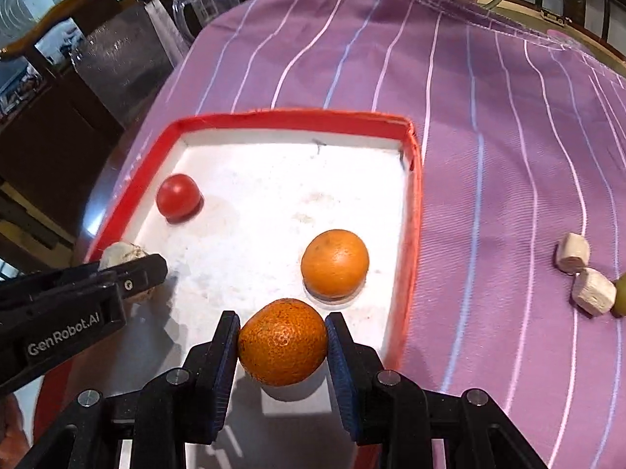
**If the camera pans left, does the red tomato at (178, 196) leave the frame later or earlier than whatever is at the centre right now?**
Later.

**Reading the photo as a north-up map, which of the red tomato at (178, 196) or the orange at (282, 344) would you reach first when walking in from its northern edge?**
The red tomato.

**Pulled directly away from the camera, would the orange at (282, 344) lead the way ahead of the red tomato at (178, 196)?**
No.

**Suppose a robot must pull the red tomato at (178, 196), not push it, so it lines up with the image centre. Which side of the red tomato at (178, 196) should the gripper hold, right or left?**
Right.

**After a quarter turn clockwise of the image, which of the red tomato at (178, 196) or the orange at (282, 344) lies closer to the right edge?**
The red tomato.

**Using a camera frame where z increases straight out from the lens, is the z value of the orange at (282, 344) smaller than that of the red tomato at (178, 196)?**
Yes.

